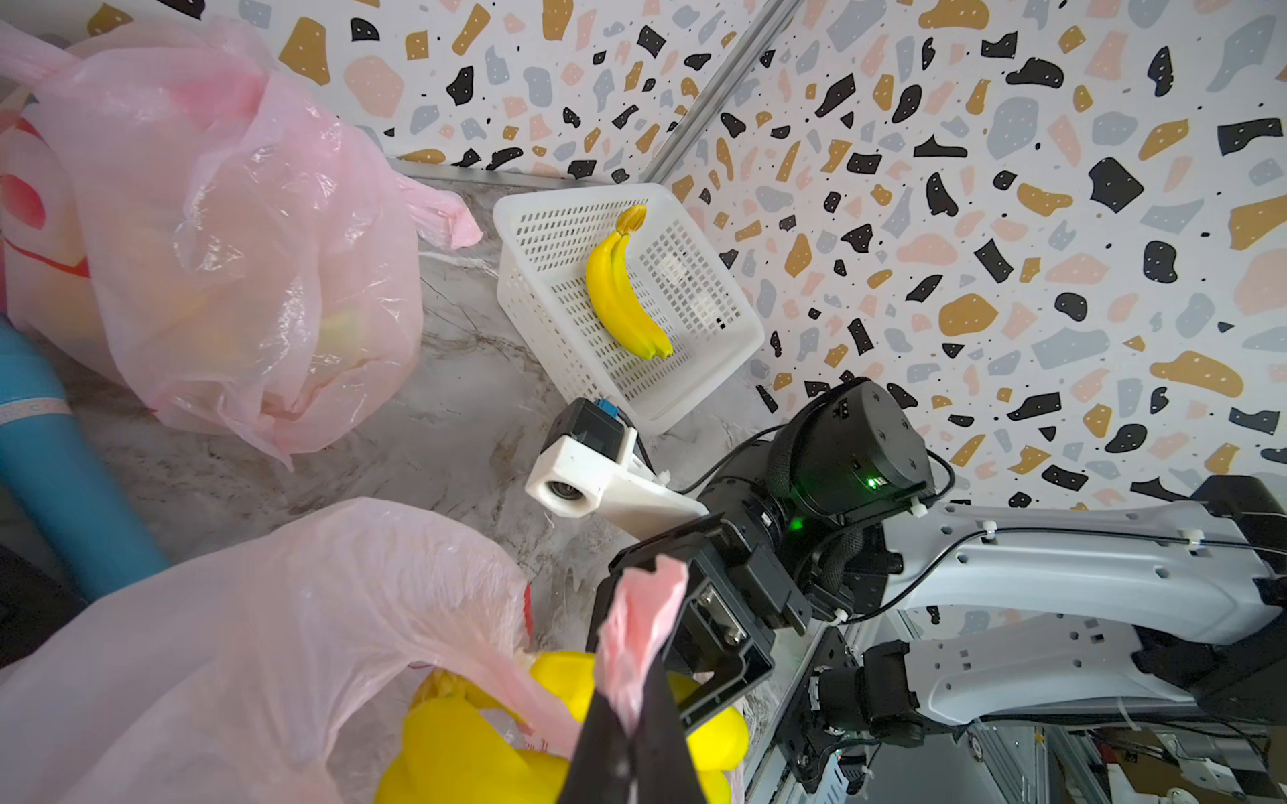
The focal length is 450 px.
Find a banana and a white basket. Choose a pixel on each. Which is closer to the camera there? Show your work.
Banana: at (627, 322), depth ≈ 57.3 cm
White basket: at (552, 227), depth ≈ 50.9 cm
Comparison: 50.9 < 57.3
Closer to the camera: white basket
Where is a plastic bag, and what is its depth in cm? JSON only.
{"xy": [234, 216], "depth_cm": 22.6}
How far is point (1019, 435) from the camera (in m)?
0.634
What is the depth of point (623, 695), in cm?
7.8
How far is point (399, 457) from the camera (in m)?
0.379
